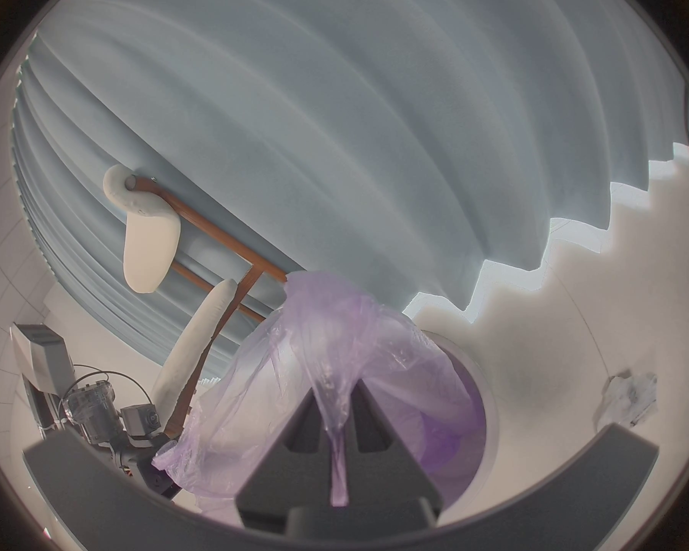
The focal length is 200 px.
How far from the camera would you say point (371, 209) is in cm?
31.8

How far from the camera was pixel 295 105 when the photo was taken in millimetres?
189

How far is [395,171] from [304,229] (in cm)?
20.1

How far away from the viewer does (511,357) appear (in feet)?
0.951

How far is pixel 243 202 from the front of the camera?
0.322 meters

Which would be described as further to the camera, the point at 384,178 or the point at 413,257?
the point at 413,257

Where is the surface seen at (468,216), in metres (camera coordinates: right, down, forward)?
(0.249, -0.118, 0.353)

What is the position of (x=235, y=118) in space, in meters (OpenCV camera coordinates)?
(-0.192, -0.279, 0.266)

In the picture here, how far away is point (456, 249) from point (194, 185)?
56.6 cm

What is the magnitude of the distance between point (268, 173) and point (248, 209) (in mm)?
75

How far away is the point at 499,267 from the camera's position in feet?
1.339

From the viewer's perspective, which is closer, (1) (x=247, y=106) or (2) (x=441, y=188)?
(1) (x=247, y=106)

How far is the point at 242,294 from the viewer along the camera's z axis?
41.8cm

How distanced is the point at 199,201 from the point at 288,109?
0.979ft

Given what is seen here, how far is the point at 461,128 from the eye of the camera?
20.9cm

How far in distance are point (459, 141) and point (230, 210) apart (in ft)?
1.281

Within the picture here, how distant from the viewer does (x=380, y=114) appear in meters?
0.250

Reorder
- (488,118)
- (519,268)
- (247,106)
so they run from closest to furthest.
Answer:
(488,118) → (247,106) → (519,268)

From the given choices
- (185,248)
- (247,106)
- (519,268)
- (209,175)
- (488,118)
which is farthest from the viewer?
(185,248)

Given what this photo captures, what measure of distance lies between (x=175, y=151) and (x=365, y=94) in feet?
1.114

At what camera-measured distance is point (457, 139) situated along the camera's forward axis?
229 millimetres

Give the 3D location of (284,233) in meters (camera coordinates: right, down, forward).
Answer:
(-0.115, -0.082, 0.368)

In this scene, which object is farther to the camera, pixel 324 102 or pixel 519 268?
pixel 519 268
